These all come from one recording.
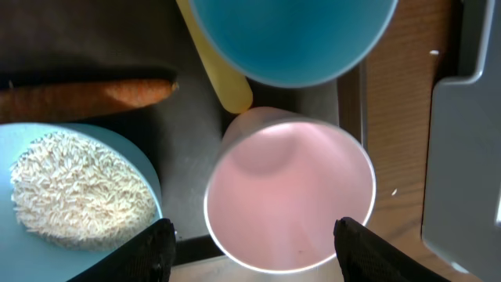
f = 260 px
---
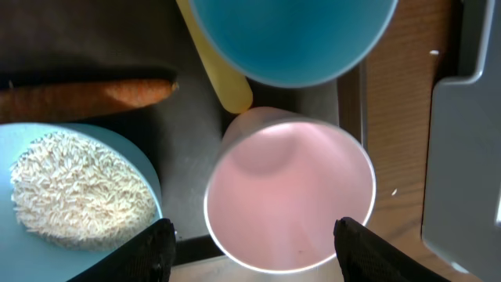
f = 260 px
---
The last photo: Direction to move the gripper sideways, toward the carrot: left.
